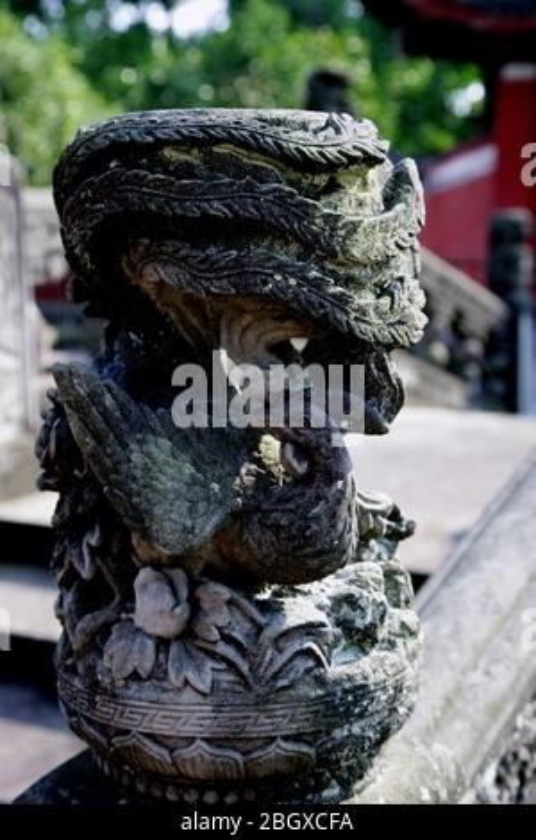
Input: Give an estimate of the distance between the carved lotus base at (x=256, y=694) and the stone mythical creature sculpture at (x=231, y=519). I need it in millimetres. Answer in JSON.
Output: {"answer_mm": 105}
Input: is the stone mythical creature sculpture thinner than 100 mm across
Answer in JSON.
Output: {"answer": false}
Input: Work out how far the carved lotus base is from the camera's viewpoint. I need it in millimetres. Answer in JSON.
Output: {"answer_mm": 959}
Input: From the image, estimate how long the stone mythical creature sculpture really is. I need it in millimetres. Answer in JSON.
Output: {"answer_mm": 410}
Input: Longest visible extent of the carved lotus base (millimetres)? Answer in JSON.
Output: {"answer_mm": 210}
